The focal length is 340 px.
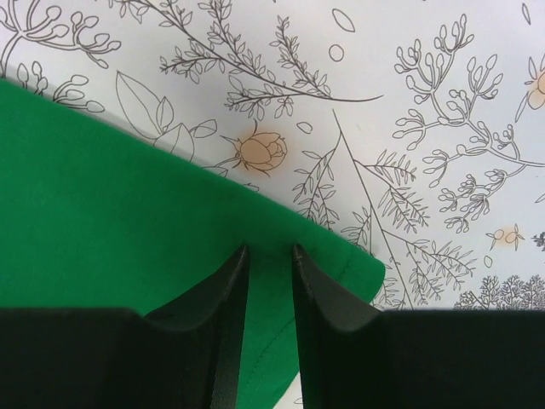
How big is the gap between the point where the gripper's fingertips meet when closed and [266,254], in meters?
0.003

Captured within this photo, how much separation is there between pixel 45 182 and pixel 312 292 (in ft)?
0.348

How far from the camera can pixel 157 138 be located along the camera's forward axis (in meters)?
0.128

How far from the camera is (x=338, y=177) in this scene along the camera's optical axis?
14.8 cm

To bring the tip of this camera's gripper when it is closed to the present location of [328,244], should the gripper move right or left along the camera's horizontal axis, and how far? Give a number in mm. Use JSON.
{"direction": "right", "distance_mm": 27}

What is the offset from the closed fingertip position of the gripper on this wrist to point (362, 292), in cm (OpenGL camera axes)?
(4.7, -2.4, -2.0)

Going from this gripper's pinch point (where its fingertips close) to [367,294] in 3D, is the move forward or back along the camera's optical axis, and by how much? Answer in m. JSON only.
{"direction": "forward", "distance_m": 0.021}

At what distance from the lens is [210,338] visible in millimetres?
61

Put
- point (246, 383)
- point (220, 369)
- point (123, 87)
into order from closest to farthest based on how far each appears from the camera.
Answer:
point (220, 369) → point (123, 87) → point (246, 383)

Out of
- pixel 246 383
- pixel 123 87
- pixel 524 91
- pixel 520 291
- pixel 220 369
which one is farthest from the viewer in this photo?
pixel 520 291

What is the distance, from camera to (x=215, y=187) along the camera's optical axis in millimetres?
137

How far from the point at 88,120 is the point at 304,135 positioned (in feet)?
0.267

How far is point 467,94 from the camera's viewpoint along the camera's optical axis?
14.4 centimetres

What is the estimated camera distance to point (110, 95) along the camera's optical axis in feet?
0.392

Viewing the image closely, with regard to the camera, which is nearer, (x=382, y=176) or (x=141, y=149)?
(x=141, y=149)

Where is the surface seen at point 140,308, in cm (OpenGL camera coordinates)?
(-5.9, -4.5, -14.9)

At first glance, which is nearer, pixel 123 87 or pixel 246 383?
pixel 123 87

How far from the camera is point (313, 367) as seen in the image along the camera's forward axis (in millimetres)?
69

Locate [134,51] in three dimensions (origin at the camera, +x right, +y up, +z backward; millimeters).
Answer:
(-48, 55, -116)

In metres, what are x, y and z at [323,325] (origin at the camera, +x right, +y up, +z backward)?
(0.010, -0.023, -0.065)

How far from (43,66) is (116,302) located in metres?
0.095

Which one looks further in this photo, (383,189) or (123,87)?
(383,189)

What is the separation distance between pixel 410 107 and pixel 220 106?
8.0 cm

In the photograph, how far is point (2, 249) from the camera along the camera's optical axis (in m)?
0.129

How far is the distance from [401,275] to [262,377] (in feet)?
0.301

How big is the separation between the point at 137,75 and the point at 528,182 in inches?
7.42

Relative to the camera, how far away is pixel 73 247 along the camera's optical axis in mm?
134
